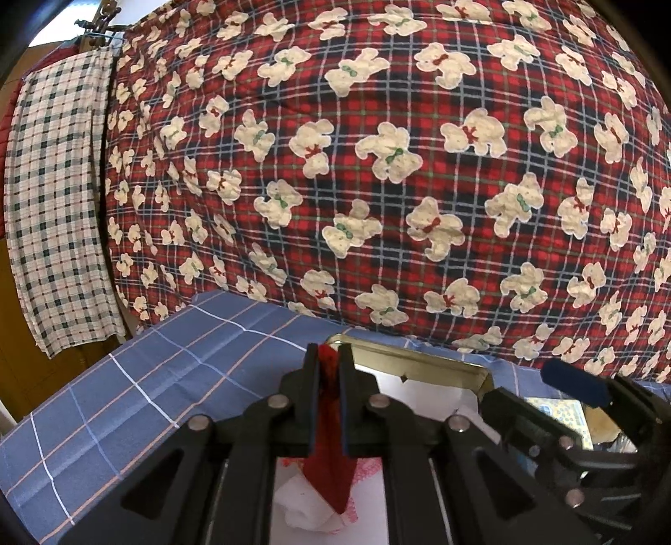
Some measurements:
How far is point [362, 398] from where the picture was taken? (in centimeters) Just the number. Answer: 8.3
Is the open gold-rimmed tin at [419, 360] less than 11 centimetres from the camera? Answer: no
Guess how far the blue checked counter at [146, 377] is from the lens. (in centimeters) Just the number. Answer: 25.5
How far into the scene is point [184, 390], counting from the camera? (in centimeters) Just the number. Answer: 25.1
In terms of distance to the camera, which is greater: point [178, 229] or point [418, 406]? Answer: point [178, 229]
